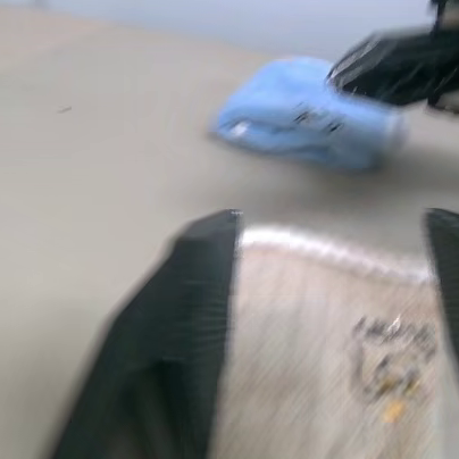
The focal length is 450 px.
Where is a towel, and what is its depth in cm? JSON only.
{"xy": [285, 113], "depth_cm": 39.1}
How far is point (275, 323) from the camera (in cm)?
24.5
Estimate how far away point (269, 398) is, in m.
0.205
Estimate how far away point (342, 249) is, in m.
0.303
